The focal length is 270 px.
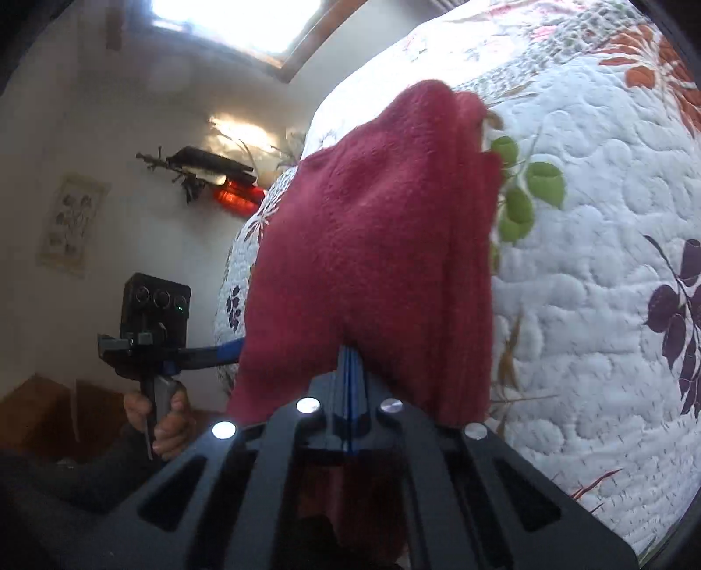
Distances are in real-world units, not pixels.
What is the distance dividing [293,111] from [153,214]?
1.639m

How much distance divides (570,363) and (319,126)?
143.0cm

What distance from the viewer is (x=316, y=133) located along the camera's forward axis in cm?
120.8

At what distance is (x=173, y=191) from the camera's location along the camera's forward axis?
6.665 ft

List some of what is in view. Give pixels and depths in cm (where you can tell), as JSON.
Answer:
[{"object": "wall ornament", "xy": [202, 169], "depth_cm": 190.8}, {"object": "poster", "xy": [70, 224]}]

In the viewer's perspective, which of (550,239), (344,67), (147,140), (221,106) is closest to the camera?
(550,239)

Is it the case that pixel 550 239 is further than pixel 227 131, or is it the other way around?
pixel 227 131

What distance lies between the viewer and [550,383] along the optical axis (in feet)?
0.356

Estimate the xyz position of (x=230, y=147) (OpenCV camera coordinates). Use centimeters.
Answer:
(-128.8, -146.9, 235.3)

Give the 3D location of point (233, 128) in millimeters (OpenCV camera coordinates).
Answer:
(-1285, -1717, 2329)

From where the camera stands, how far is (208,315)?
240.7cm

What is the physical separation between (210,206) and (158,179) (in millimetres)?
626

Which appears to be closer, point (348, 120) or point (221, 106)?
point (348, 120)

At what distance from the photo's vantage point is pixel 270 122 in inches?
91.10

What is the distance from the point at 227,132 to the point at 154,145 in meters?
0.808

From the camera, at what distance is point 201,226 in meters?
2.268

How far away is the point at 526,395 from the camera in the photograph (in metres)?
0.118

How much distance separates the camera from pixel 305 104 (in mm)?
1996
